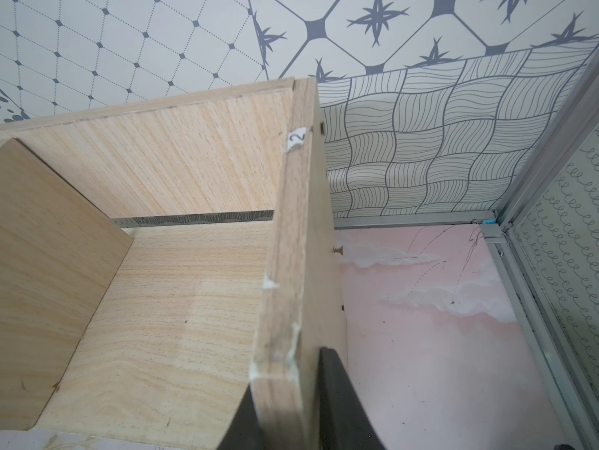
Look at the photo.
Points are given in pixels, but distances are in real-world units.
The distance of the spot at 27,342 from the spot at 44,337 is about 10 mm.
From where the picture was taken, the spot at 567,305 is about 385 mm away.
In this image, the depth of the spot at 27,342 is roughly 168 mm.
Of the spot at 203,144 and the spot at 44,337, the one nearer the lens is the spot at 203,144.
Measured from the camera, the farther of the spot at 233,309 and the spot at 155,74 is the spot at 155,74.
The spot at 516,128 appears at a camera distance of 363 mm.
